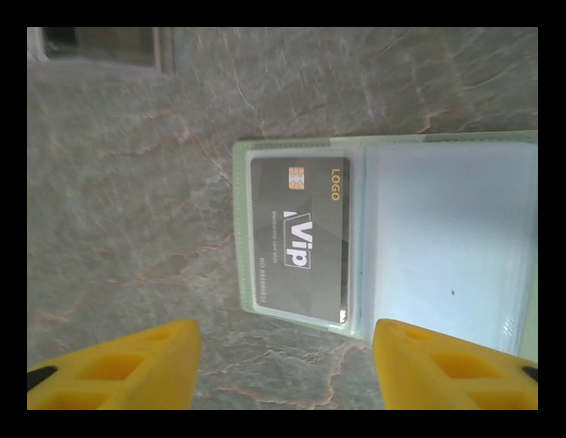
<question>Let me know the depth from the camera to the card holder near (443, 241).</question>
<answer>around 13.2 centimeters</answer>
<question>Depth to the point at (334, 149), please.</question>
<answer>around 15.0 centimeters</answer>
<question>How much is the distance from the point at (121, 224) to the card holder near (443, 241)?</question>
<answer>around 22.9 centimeters</answer>
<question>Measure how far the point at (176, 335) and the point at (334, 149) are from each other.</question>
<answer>around 10.8 centimeters</answer>
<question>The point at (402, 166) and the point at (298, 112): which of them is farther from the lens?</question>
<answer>the point at (298, 112)</answer>
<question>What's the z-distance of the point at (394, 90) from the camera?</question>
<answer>around 13.7 centimeters</answer>
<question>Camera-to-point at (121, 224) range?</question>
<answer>around 24.7 centimeters</answer>
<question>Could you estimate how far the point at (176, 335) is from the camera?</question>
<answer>around 7.7 centimeters</answer>
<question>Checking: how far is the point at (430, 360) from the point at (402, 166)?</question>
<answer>around 8.9 centimeters</answer>
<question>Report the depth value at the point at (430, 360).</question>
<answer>around 6.5 centimeters</answer>
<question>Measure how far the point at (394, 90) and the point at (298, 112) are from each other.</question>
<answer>around 4.7 centimeters</answer>
